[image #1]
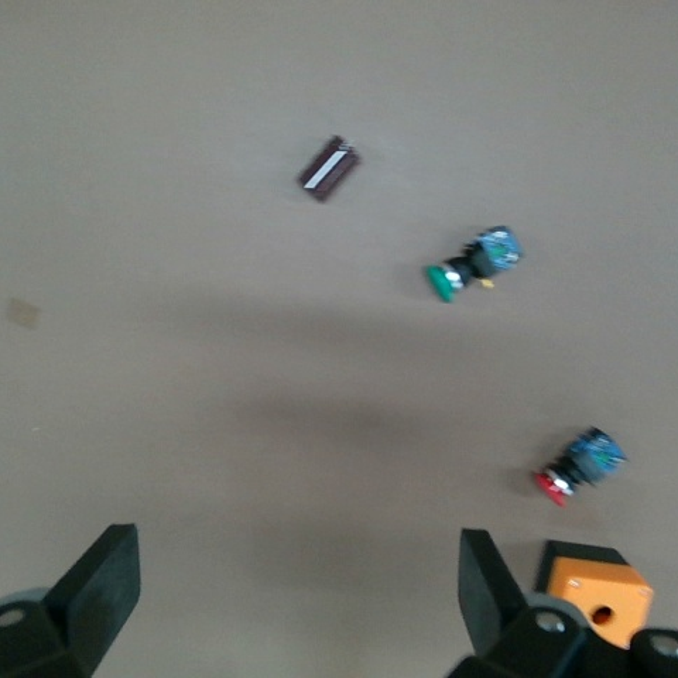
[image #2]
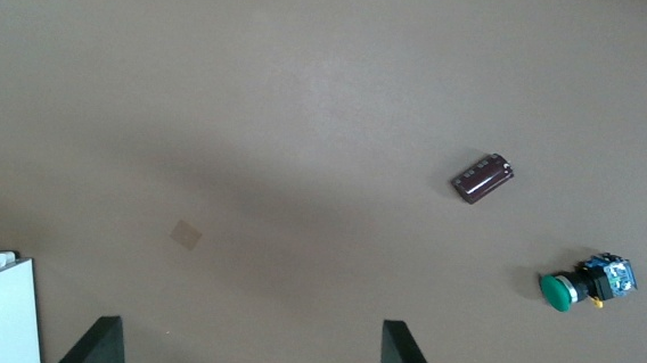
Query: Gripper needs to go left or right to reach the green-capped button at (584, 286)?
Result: right
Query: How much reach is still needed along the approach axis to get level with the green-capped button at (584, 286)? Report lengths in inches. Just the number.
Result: 10.4
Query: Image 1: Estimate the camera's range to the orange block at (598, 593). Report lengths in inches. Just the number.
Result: 19.6
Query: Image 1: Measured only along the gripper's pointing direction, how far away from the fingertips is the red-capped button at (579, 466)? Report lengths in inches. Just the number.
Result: 13.2
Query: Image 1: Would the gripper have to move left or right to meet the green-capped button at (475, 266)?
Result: right
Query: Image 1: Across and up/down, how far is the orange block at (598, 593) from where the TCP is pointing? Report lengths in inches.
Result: 9.9 to the right and 8.3 down
